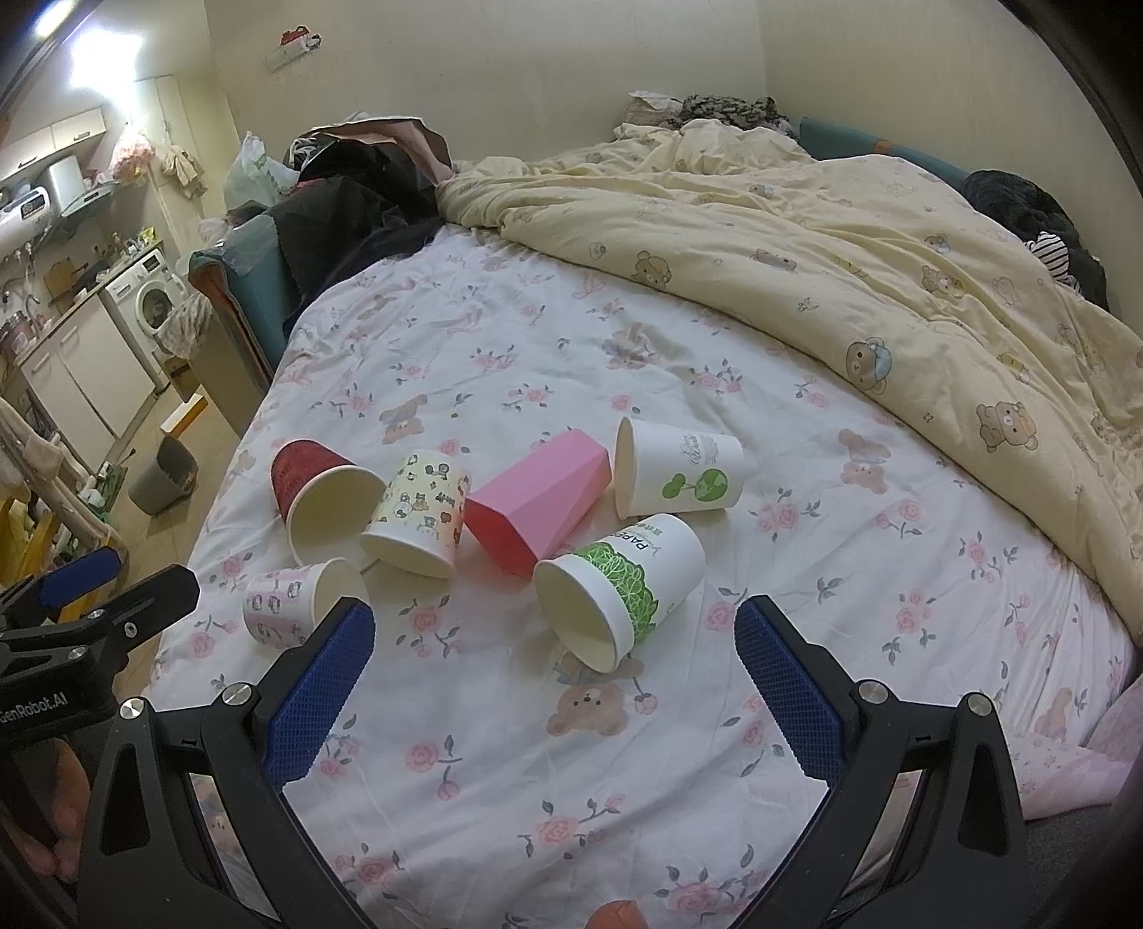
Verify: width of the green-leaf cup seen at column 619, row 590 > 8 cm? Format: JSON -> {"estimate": false}
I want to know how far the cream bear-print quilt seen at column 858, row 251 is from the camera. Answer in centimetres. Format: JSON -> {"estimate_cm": 44.1}
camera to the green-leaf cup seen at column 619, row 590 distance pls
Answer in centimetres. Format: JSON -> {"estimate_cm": 21.0}
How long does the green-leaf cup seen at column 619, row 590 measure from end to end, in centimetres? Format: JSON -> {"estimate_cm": 10.1}
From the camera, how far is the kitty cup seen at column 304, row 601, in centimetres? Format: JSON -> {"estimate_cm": 22.3}
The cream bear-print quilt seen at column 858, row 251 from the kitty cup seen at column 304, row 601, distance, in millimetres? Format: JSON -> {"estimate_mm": 720}
